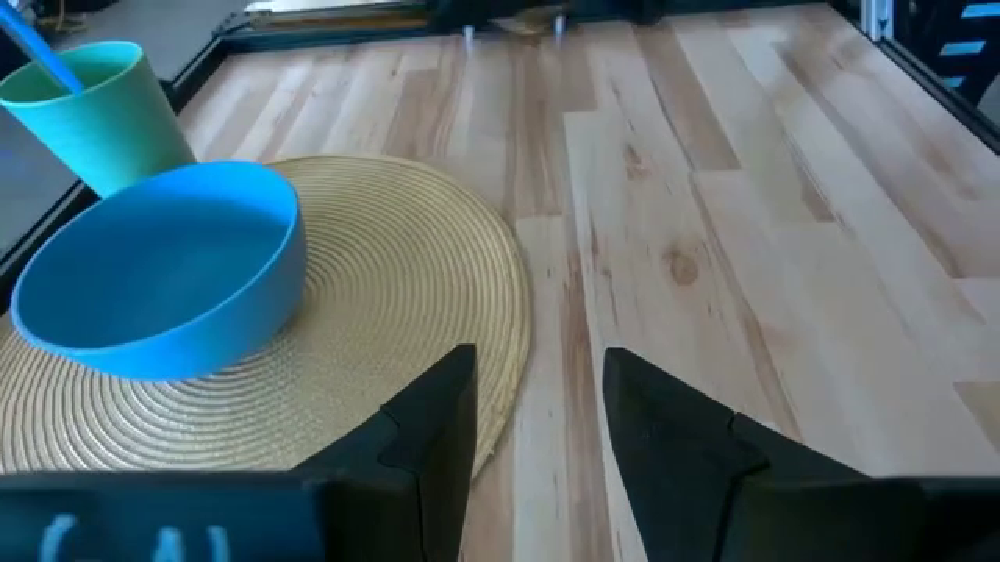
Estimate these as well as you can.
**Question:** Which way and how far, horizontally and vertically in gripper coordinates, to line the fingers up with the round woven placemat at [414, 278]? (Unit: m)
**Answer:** 0.070 to the left / 0.055 down

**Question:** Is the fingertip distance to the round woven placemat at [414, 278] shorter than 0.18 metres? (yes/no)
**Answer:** no

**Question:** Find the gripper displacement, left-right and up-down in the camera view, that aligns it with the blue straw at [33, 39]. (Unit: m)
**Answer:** 0.256 to the left / 0.087 up

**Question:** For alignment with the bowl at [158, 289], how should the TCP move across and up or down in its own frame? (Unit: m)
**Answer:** 0.235 to the left / 0.058 down

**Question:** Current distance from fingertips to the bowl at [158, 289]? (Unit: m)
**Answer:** 0.319

